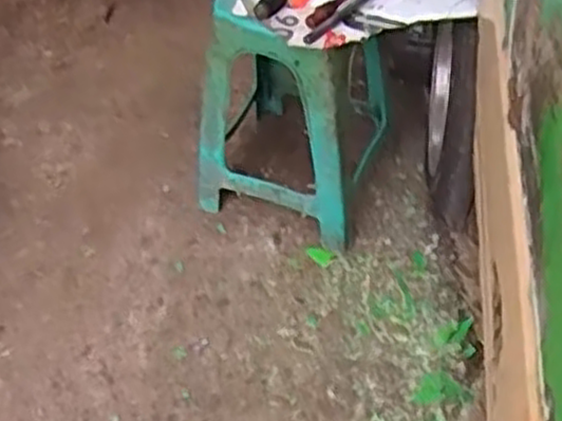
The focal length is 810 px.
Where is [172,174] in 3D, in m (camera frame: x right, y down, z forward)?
(-0.226, -0.076, 1.710)

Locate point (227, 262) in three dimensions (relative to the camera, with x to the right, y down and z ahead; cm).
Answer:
(-10.3, 10.1, 156.9)

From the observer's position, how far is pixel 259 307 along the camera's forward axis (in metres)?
1.50

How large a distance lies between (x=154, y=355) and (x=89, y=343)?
11.6 centimetres

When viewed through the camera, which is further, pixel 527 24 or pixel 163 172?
pixel 163 172

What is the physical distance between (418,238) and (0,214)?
85.3cm

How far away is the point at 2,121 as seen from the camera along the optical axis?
72.03 inches

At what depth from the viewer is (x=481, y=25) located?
1.20 meters

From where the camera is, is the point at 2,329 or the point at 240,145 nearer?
the point at 2,329

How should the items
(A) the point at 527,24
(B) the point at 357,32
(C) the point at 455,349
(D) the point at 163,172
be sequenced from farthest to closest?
(D) the point at 163,172
(C) the point at 455,349
(B) the point at 357,32
(A) the point at 527,24

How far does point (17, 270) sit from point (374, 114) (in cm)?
76.9

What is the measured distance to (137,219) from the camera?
1.66 m

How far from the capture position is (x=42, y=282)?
5.049 ft

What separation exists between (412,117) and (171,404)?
811 millimetres

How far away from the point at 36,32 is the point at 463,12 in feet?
4.25

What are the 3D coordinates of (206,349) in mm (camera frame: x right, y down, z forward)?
(-133, 249, 1450)

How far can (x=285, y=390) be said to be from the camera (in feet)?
4.57

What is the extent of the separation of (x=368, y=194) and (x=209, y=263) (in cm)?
35.1

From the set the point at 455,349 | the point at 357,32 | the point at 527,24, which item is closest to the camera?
the point at 527,24

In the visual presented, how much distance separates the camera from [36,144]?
1.77 metres

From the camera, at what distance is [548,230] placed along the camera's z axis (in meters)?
0.71

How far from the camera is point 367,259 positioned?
155.5cm

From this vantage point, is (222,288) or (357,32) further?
(222,288)
